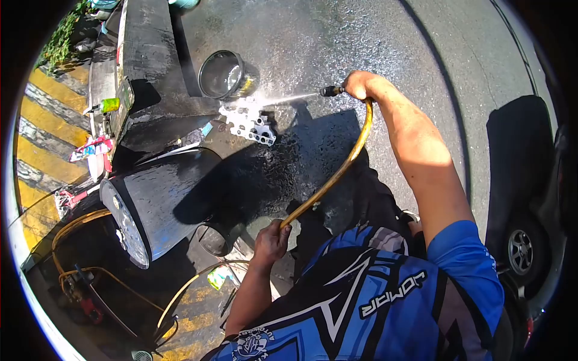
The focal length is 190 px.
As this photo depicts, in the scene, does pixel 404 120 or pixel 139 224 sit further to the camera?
pixel 139 224

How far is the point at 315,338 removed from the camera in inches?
6.45

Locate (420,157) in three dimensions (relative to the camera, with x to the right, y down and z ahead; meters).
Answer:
(0.207, -0.050, 0.236)

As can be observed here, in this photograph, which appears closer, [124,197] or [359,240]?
[359,240]

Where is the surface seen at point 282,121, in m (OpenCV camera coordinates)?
(-0.047, -0.463, 1.217)

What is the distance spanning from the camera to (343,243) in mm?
517

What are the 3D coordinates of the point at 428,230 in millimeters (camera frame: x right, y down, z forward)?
(195, 59, 201)

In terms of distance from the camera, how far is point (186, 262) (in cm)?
152.2

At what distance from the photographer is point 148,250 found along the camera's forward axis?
27.96 inches

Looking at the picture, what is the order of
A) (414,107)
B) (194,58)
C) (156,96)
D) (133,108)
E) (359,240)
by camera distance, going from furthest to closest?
(194,58)
(156,96)
(133,108)
(359,240)
(414,107)

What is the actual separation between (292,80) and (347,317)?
4.226 ft

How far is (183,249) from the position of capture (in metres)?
1.536

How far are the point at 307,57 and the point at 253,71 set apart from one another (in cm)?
40.6

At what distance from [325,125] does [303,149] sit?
224 mm

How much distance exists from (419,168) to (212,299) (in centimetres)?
218.2

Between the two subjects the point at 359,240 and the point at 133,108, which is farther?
the point at 133,108

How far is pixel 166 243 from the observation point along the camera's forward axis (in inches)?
33.57

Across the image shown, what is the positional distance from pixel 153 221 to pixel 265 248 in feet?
2.277

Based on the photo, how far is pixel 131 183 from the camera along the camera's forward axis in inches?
27.16

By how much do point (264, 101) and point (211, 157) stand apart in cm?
64.6

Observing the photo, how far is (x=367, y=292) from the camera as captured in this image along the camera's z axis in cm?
19.2

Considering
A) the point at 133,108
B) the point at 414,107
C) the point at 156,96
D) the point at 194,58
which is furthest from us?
the point at 194,58

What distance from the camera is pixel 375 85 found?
29.0cm
